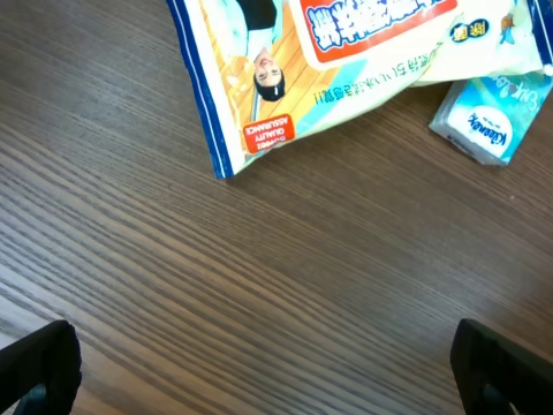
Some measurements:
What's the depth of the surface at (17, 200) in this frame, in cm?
23.4 cm
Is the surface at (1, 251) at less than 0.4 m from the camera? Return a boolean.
true
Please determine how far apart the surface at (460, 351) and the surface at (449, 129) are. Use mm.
185 mm
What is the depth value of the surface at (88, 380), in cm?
25.0 cm
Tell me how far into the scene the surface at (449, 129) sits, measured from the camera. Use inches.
9.6 in
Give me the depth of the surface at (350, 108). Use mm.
218 mm
